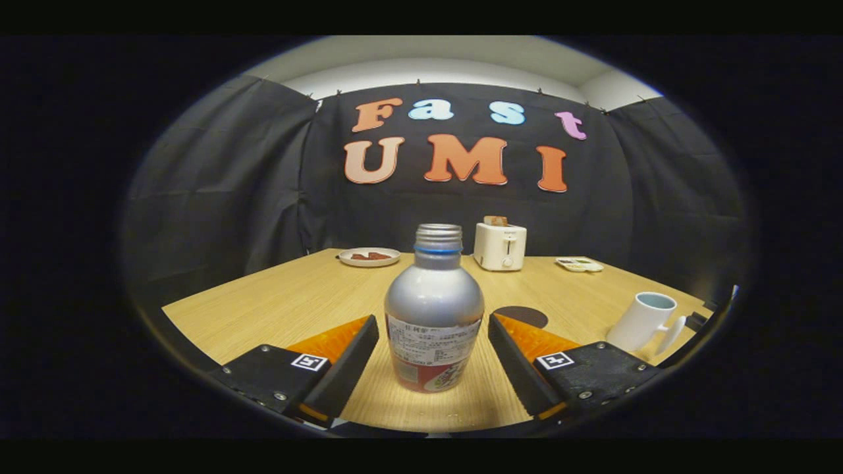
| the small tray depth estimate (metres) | 0.554 |
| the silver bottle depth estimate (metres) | 0.119 |
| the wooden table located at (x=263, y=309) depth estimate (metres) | 0.267 |
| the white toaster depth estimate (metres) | 0.531 |
